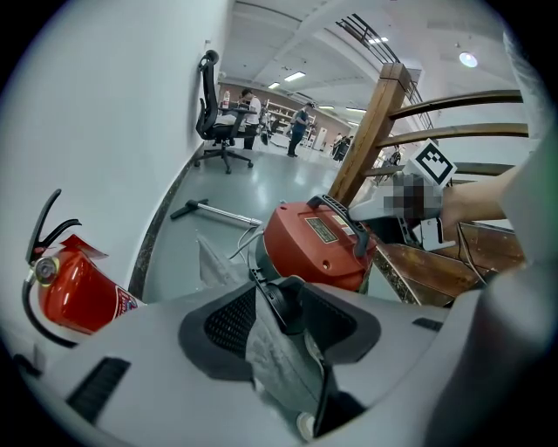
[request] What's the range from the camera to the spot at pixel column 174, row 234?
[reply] About 58.2 cm.
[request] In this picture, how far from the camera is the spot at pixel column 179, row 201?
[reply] About 78.1 cm.
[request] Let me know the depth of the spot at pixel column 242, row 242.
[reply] About 68.2 cm.
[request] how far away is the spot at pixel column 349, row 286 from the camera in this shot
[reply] About 16.8 cm.
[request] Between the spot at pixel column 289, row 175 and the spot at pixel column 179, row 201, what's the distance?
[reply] About 135.7 cm.
